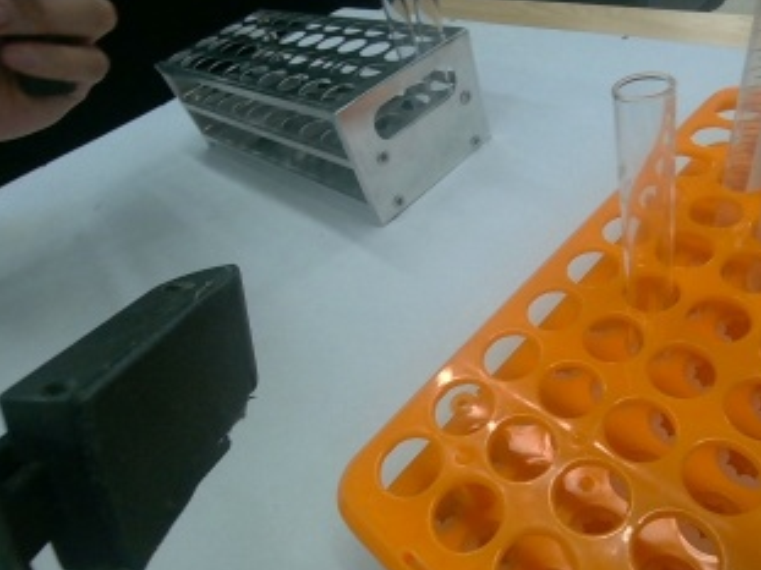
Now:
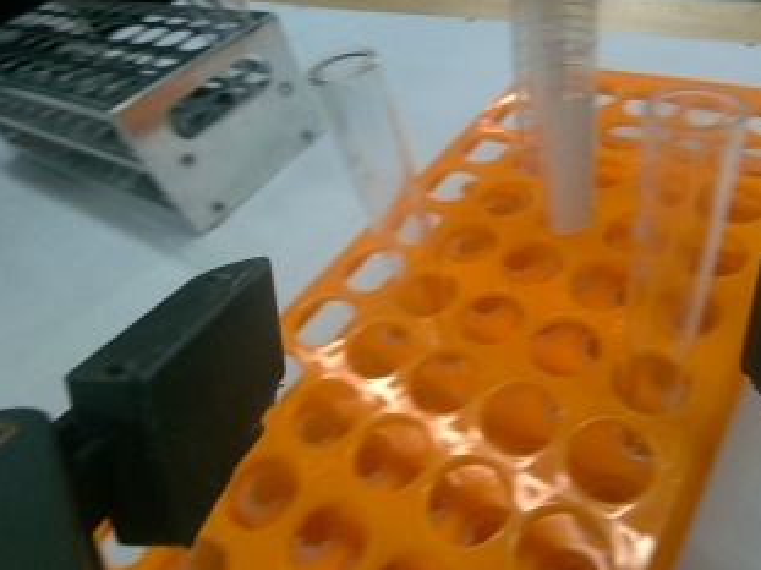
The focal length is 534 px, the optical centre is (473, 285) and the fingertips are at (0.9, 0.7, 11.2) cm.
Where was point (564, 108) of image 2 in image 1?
out of view
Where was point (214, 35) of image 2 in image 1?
[413, 47]
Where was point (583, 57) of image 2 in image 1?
out of view
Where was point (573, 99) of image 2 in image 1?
out of view
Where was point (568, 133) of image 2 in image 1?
out of view
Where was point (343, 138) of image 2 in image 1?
[619, 150]
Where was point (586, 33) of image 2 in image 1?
out of view
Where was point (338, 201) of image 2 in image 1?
[508, 202]
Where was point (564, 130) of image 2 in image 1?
out of view
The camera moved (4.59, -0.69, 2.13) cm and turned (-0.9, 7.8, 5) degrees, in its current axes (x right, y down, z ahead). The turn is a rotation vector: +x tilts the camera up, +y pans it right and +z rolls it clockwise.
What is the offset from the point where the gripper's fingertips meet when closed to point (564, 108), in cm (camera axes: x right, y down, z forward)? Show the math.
Match in image 1: out of view, so can't triangulate
Depth ≈ 13.4 cm
Right of the camera = (x - centre x) · depth / focal length = (564 - 473) · 13.4 / 534 = 2.3 cm
Down from the camera = (y - centre y) · depth / focal length = (108 - 285) · 13.4 / 534 = -4.4 cm
Offset = (right, down, depth) - fingertips = (2.3, -4.4, 13.4) - (0.9, 0.7, 11.2) = (1.4, -5.1, 2.2) cm
Would the fingertips close on that exact spot? no
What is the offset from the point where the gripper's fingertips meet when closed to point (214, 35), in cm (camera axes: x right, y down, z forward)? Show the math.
Match in image 1: (413, 47)
Lens distortion: small
Without the rotation = (413, 47) rotated by (0.9, -7.8, -5) degrees = (315, 40)
Disparity in x = 315 - 214 = 101 px
Pixels from centre = 315 - 473 = -158 px
Depth = (focal length · move right - pixels from centre · move ahead) / disparity = (534 · 4.59 - (-158) · 2.13) / 101 = (2451.06 - (-336.54)) / 101 = 2787.6 / 101 = 27.6 cm
Right of the camera ≈ -13.6 cm
Down from the camera ≈ -13.1 cm
Offset = (right, down, depth) - fingertips = (-13.6, -13.1, 27.6) - (0.9, 0.7, 11.2) = (-14.5, -13.8, 16.4) cm
Would the fingertips close on that exact spot? no
